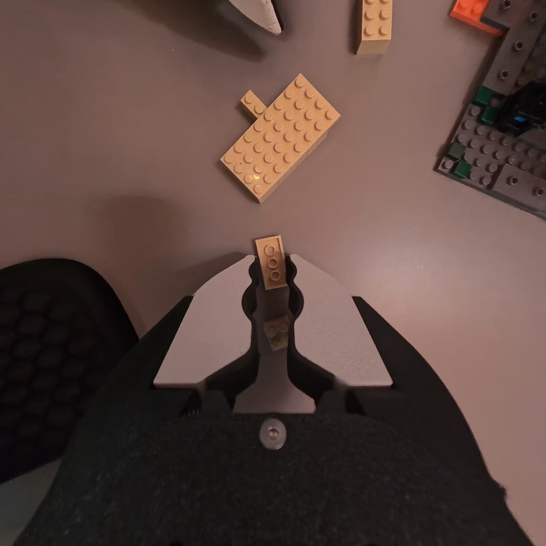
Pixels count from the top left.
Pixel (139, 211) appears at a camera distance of 0.15 m.
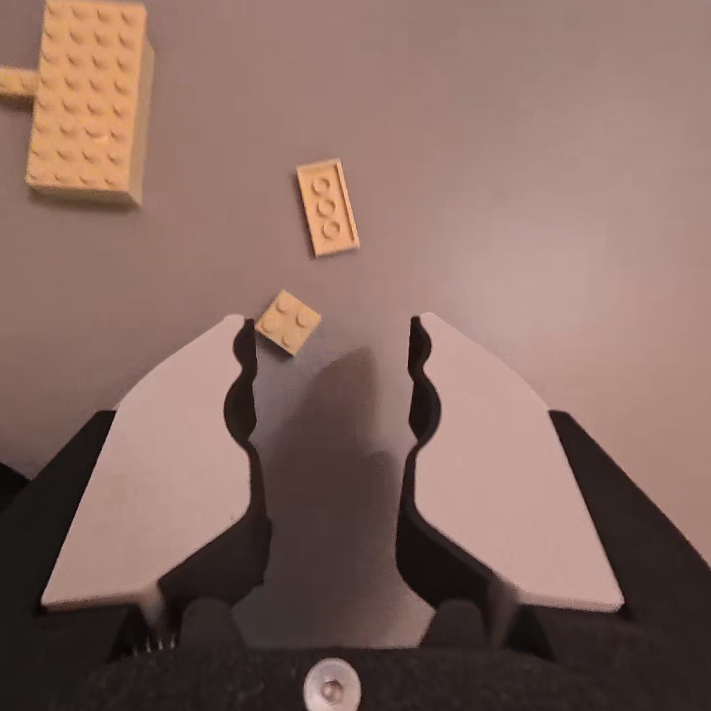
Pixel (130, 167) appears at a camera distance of 0.15 m.
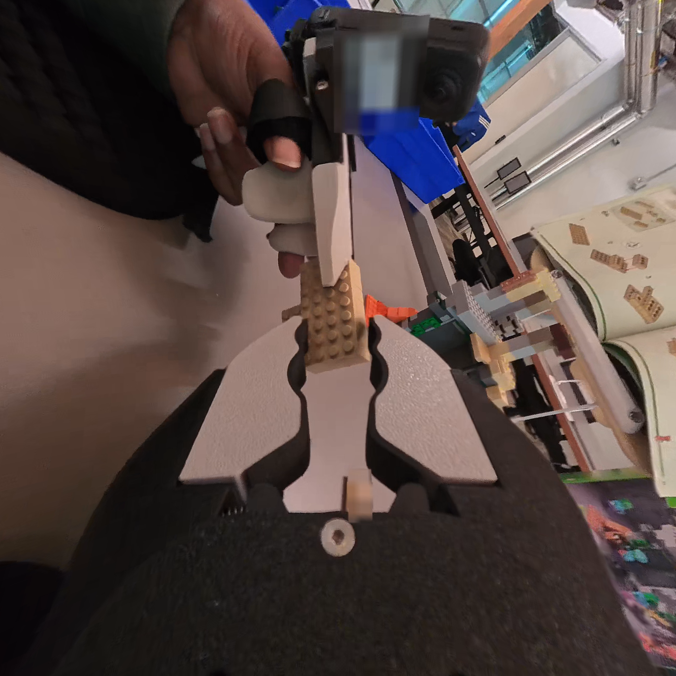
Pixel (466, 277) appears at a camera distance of 2.27 m.
